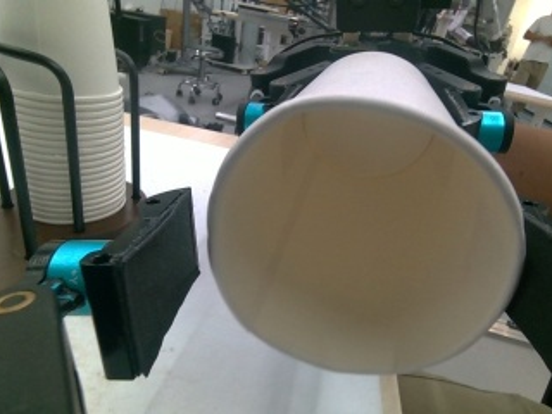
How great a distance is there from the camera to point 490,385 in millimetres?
932

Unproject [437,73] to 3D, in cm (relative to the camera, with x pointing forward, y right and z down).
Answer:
(16.2, 7.2, -6.0)

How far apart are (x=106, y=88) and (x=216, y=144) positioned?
10.40 inches

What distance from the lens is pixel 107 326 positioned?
0.073 metres

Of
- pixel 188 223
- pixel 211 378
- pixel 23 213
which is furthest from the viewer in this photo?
pixel 23 213

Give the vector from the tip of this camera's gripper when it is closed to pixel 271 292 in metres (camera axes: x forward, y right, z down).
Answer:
(0.000, -0.019, 0.018)

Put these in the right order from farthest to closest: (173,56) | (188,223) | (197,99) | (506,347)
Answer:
(173,56)
(197,99)
(506,347)
(188,223)

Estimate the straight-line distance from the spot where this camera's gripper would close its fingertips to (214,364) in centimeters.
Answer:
13.7

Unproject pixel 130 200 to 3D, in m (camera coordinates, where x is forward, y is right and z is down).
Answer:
(0.332, -0.125, -0.005)

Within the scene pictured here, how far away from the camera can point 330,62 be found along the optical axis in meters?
0.181

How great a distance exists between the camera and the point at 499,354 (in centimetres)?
103.4

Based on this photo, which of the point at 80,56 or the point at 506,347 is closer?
the point at 80,56

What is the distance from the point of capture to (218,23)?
4079mm

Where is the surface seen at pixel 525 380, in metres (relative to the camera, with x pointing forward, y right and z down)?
(0.955, 0.671, 0.467)

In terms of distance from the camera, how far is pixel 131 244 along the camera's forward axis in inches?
2.96

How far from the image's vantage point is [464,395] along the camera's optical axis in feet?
1.035

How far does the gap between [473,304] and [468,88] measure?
97 millimetres

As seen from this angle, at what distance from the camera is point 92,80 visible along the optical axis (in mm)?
256

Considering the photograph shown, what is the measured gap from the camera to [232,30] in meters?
4.355

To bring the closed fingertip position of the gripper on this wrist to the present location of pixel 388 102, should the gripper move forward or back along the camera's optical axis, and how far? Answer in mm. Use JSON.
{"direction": "back", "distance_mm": 50}

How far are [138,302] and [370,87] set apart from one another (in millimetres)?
62

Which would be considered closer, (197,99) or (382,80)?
(382,80)

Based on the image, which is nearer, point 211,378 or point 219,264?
point 219,264

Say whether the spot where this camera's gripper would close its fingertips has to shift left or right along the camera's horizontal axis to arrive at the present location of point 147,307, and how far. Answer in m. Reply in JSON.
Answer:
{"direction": "left", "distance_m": 0.044}

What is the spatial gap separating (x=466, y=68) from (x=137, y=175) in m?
0.266

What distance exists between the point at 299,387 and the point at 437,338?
5.03 inches

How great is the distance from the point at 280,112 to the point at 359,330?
0.236ft
